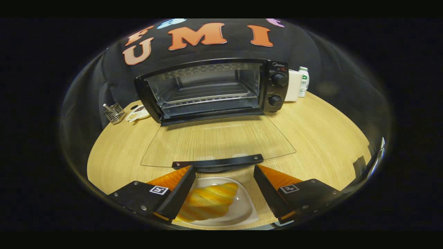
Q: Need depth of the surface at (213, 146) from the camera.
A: 24.1 centimetres
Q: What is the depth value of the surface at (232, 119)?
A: 31.3 centimetres
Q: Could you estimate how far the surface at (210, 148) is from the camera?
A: 23.5 centimetres
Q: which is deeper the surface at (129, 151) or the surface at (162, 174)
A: the surface at (129, 151)
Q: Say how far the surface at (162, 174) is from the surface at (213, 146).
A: 12.9 centimetres
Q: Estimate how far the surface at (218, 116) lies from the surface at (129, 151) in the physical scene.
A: 28.5 centimetres
